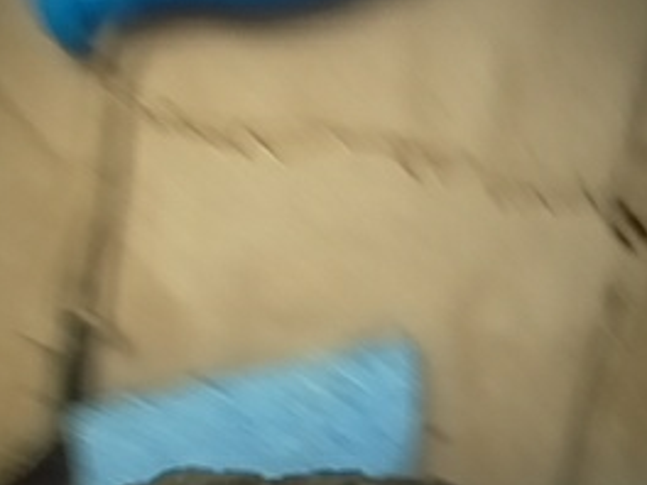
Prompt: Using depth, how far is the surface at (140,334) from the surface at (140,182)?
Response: 33 millimeters

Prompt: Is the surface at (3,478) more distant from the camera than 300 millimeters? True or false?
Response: false

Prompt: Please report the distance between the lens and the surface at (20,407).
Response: 171 millimeters

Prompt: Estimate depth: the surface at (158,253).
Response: 174 millimeters

